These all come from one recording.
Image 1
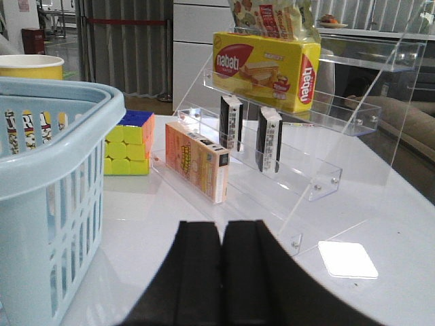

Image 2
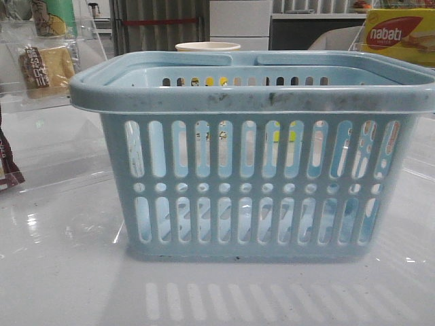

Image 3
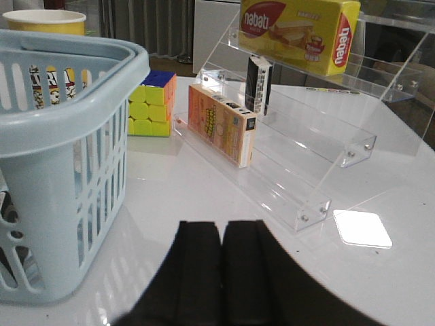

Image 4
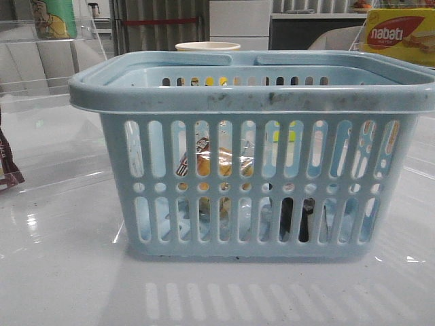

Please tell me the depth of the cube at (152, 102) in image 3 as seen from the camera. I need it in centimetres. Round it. Close to 54 centimetres.
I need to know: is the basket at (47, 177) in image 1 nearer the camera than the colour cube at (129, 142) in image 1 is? yes
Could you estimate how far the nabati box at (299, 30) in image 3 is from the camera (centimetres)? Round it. 45 centimetres.
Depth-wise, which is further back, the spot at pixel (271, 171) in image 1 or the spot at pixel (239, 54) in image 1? The spot at pixel (239, 54) in image 1 is further.
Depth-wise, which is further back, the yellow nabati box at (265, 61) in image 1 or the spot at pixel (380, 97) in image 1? It would be the yellow nabati box at (265, 61) in image 1.
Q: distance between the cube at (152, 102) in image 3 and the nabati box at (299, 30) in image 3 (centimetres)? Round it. 24 centimetres or so.
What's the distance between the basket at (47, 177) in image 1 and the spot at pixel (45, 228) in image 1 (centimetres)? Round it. That's roughly 5 centimetres.
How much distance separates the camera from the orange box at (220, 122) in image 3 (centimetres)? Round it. Its depth is about 50 centimetres.
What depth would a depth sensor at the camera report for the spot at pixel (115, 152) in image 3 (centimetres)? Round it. 32 centimetres, roughly.
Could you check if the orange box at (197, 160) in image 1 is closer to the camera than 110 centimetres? yes
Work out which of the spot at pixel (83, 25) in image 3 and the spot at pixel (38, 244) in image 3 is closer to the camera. It looks like the spot at pixel (38, 244) in image 3 is nearer.
